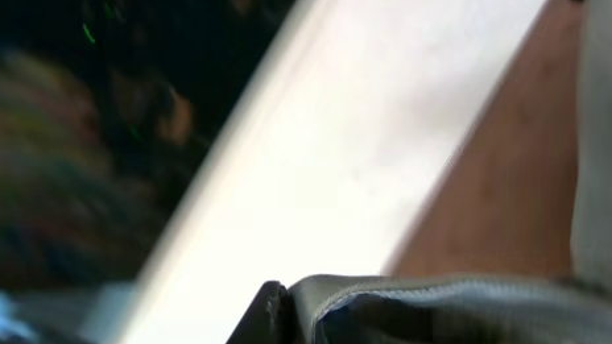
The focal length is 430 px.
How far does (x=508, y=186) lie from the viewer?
665mm

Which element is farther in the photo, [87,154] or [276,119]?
[87,154]

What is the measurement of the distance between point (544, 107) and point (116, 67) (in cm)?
185.5

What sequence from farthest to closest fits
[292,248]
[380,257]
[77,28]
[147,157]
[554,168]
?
[147,157]
[77,28]
[380,257]
[292,248]
[554,168]

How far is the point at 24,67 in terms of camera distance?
1.842 metres

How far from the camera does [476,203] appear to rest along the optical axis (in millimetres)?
699

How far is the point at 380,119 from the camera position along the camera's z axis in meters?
0.695

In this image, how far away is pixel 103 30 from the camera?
1914mm

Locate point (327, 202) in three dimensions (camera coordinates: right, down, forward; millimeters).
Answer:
(35, 49, 706)

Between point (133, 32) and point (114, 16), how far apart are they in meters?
0.107

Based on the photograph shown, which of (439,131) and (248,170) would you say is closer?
(248,170)

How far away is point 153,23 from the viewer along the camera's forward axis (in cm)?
197.4

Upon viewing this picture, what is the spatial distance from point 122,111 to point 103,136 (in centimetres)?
14.7

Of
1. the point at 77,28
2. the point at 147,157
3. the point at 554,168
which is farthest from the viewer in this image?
the point at 147,157

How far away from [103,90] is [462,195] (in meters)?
1.791

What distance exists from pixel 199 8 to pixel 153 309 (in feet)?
5.645

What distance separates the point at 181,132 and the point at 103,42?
0.546 metres

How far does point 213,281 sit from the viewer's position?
0.673m

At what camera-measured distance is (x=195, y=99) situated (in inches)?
83.70

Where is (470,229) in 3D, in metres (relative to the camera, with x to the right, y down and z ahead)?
(0.261, 0.092, 0.689)

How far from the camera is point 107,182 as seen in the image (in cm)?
201.2

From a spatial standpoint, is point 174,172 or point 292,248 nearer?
point 292,248

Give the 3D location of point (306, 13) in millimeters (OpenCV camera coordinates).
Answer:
(1, -227, 602)
